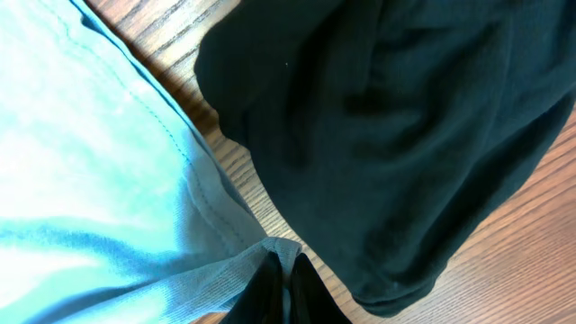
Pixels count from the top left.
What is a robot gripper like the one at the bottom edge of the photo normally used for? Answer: It is used for grasping and moving objects.
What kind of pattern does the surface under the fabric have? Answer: Wood grain
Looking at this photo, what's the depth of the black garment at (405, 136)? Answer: 13.8 cm, roughly.
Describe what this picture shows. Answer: A dark gripper is at a light blue piece of fabric, with a crumpled black piece of fabric beside it on a wooden surface.
